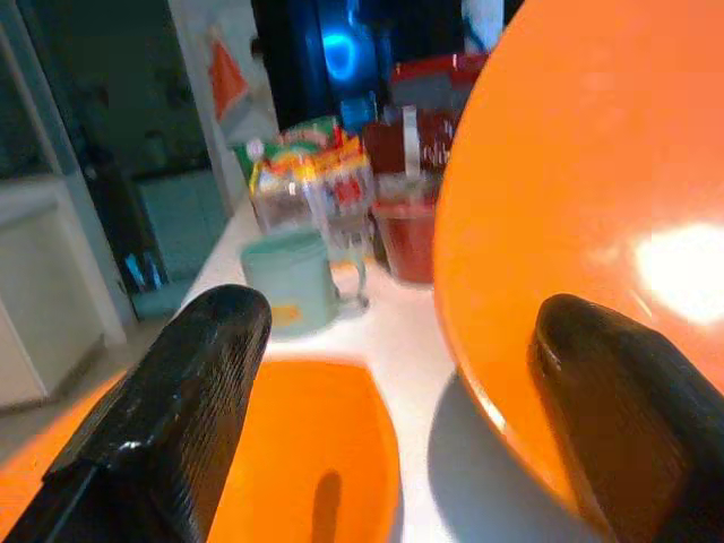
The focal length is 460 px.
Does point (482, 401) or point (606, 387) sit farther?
point (482, 401)

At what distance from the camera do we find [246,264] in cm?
40.7

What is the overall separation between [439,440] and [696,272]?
196 mm

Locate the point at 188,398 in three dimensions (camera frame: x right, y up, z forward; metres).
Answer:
(-0.024, -0.017, 0.064)

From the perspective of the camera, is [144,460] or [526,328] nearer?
[144,460]

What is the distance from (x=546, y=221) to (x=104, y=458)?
10.9 cm

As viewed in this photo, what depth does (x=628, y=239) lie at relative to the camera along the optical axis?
123 millimetres

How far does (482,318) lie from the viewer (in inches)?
4.33

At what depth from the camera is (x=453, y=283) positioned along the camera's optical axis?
0.112 m

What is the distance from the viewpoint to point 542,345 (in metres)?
0.100

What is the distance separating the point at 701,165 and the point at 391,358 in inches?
11.47

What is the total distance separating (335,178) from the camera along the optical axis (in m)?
0.527

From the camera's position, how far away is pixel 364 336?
0.427 meters

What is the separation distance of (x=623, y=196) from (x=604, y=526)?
0.267 feet

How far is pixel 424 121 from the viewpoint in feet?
1.754

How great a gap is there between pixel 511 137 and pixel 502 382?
0.209 ft

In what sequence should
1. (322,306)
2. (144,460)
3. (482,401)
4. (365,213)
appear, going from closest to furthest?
(144,460), (482,401), (322,306), (365,213)

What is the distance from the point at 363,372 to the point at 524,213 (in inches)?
6.06

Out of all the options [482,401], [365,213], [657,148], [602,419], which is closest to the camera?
[602,419]

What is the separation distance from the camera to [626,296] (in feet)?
0.386

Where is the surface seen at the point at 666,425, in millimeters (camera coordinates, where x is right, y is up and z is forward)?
(41, -21, 63)

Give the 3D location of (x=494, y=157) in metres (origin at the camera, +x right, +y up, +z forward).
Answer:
(0.034, 0.030, 0.121)

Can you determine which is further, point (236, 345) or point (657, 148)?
point (657, 148)
